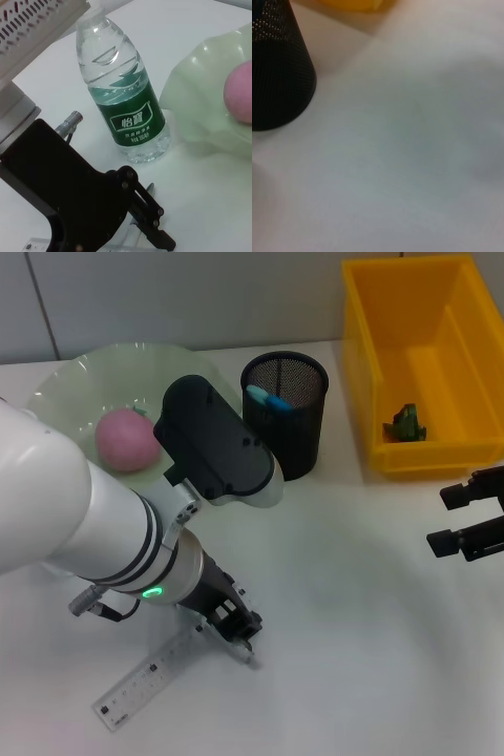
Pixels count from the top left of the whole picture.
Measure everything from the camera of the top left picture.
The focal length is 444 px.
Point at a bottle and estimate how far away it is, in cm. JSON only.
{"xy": [124, 95], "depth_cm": 41.5}
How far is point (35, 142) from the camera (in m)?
0.268
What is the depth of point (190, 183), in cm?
42.5
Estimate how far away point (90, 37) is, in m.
0.395
